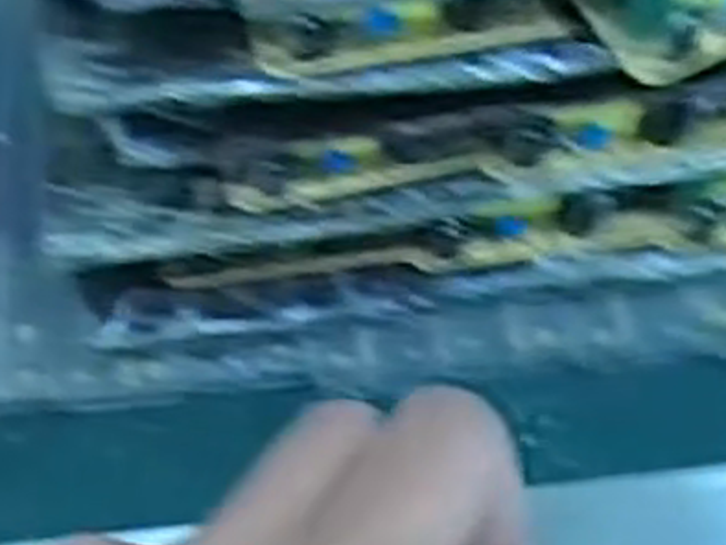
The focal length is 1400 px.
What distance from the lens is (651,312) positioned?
14.58 inches

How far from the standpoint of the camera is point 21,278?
0.366 meters

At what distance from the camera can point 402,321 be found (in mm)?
367

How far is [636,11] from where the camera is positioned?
28.6 cm

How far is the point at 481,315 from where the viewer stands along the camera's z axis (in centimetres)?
37.0

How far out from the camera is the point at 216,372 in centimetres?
36.0

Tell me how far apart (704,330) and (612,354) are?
0.024 metres

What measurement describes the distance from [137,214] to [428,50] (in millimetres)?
88

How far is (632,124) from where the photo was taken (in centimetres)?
34.4

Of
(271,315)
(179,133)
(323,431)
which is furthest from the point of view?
(271,315)

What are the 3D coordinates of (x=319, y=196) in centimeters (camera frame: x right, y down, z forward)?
(-1.1, -1.8, 33.8)

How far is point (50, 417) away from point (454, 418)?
157 mm

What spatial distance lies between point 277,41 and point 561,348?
126 mm

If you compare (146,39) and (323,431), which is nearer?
(323,431)

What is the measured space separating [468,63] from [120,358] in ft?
0.410

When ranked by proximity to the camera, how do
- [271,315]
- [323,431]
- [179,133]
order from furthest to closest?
1. [271,315]
2. [179,133]
3. [323,431]

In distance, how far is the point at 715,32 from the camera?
0.953 ft

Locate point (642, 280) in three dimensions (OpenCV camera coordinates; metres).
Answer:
(0.071, 0.002, 0.367)

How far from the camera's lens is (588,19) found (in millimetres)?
291

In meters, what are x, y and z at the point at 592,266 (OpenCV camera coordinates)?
(0.058, -0.002, 0.368)

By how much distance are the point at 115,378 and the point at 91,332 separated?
0.044 ft

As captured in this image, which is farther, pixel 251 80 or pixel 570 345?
pixel 570 345
